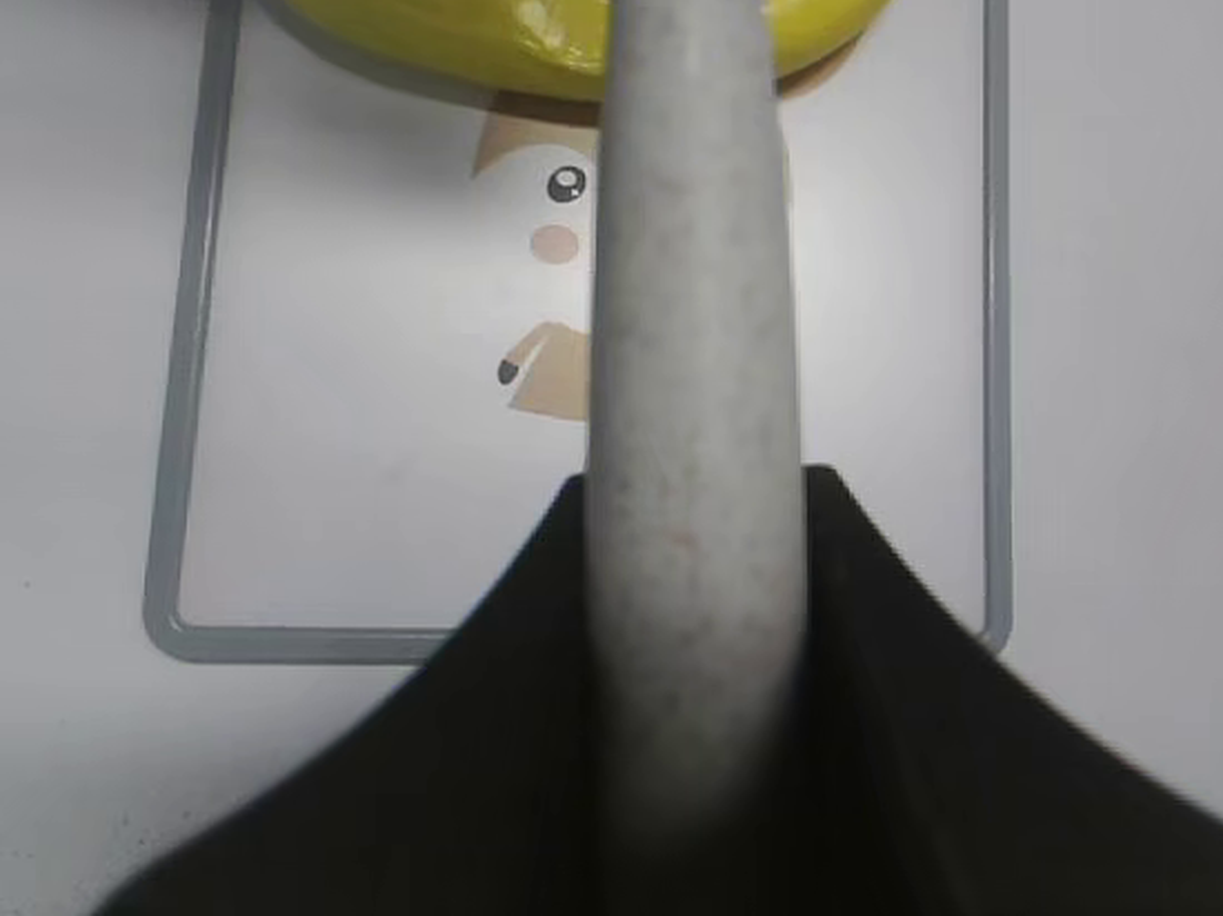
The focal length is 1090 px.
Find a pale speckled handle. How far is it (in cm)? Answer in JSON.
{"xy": [692, 361], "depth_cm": 8.9}
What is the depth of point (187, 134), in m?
0.290
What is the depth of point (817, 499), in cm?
11.0
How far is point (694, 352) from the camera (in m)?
0.089
